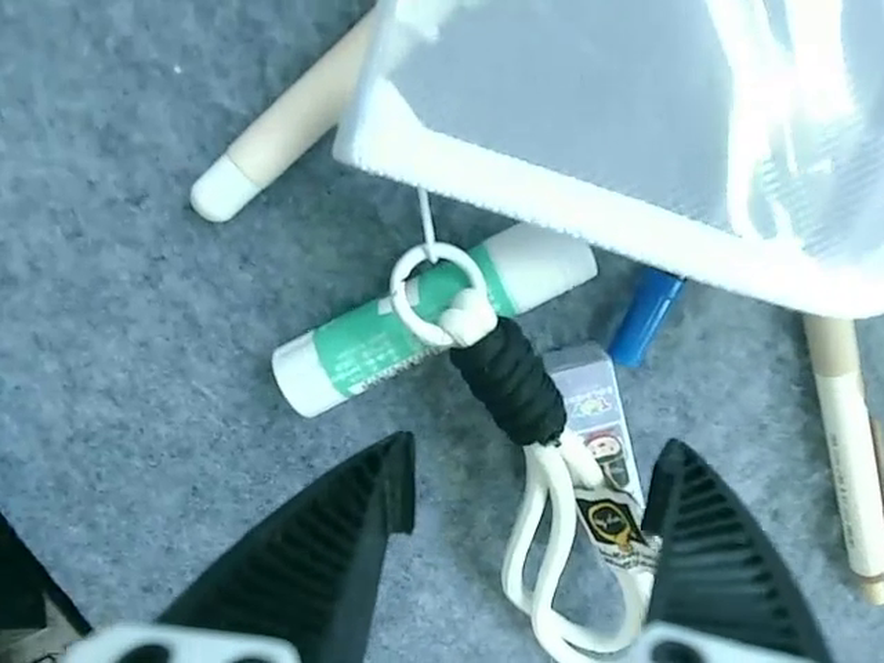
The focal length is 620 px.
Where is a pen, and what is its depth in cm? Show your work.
Location: (283, 130)
Edges: (201, 213), (364, 56)
Apparent size = sqrt((364 - 201)^2 + (213 - 56)^2) = 226 px
Physical size ≈ 5.3 cm
Depth = focal length * physical size / apparent size = 620 * 5.3 / 226 = 14.5 cm
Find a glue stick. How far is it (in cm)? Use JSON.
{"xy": [373, 341], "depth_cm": 14.9}
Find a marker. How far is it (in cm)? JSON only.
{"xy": [641, 315], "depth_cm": 15.8}
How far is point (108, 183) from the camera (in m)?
0.15
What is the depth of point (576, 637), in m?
0.18
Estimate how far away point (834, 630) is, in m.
0.20
